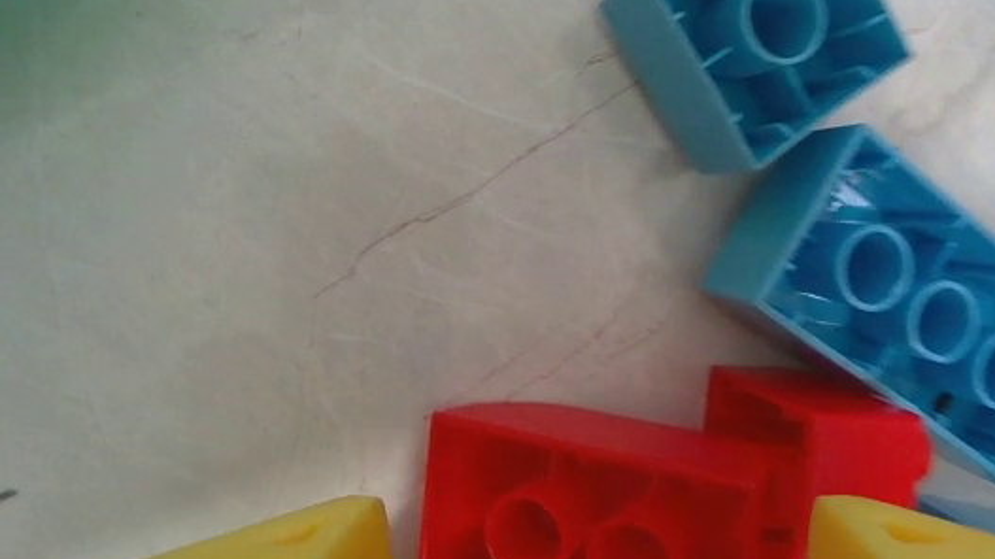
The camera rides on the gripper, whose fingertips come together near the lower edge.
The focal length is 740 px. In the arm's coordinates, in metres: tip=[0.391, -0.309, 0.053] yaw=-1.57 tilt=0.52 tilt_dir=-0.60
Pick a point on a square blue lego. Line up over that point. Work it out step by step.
Square blue lego: pixel (759, 19)
Where the gripper would land: (592, 527)
Error right in the picture ≈ 0.029 m
Error up in the picture ≈ 0.070 m
Picture right, in the arm's axes = (cos(yaw), sin(yaw)) = (cos(-1.57), sin(-1.57)) = (0.001, -1.000)
Picture up, in the arm's axes = (-sin(yaw), cos(yaw)) = (1.000, 0.001)
Move = error right × picture right + error up × picture up = 0.029 × (0.001, -1.000) + 0.070 × (1.000, 0.001) = (0.070, -0.029) m
New position = tip + move = (0.391, -0.309) + (0.070, -0.029) = (0.461, -0.338) m
Length of the move = √(0.070² + (-0.029)²) = 0.076 m
Already lined up (within 0.02 m)? 0.076 ≥ 0.02, so no
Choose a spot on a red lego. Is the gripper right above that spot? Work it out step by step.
Red lego: pixel (548, 490)
Where the gripper would land: (592, 527)
Error right in the picture ≈ -0.006 m
Error up in the picture ≈ 0.005 m
Picture right, in the arm's axes = (cos(yaw), sin(yaw)) = (cos(-1.57), sin(-1.57)) = (0.001, -1.000)
Picture up, in the arm's axes = (-sin(yaw), cos(yaw)) = (1.000, 0.001)
Move = error right × picture right + error up × picture up = -0.006 × (0.001, -1.000) + 0.005 × (1.000, 0.001) = (0.005, 0.006) m
New position = tip + move = (0.391, -0.309) + (0.005, 0.006) = (0.396, -0.303) m
Length of the move = √(0.005² + 0.006²) = 0.008 m
Lined up (within 0.02 m)? 0.008 < 0.02, so yes
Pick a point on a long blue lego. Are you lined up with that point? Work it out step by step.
Long blue lego: pixel (910, 295)
Where the gripper would land: (592, 527)
Error right in the picture ≈ 0.053 m
Error up in the picture ≈ 0.028 m
Picture right, in the arm's axes = (cos(yaw), sin(yaw)) = (cos(-1.57), sin(-1.57)) = (0.001, -1.000)
Picture up, in the arm's axes = (-sin(yaw), cos(yaw)) = (1.000, 0.001)
Move = error right × picture right + error up × picture up = 0.053 × (0.001, -1.000) + 0.028 × (1.000, 0.001) = (0.028, -0.053) m
New position = tip + move = (0.391, -0.309) + (0.028, -0.053) = (0.419, -0.362) m
Length of the move = √(0.028² + (-0.053)²) = 0.060 m
Lined up (within 0.02 m)? 0.060 ≥ 0.02, so no
